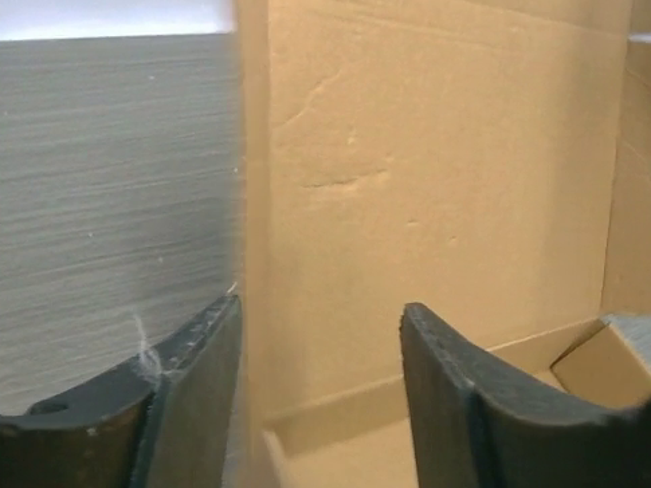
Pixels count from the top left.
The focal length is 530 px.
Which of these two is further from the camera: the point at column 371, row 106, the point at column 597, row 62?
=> The point at column 597, row 62.
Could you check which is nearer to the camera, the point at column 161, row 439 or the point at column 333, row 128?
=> The point at column 161, row 439.
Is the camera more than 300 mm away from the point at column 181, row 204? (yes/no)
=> Yes.
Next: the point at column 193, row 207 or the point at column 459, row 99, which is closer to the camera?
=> The point at column 459, row 99.
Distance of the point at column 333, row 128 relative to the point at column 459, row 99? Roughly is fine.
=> 72 mm.
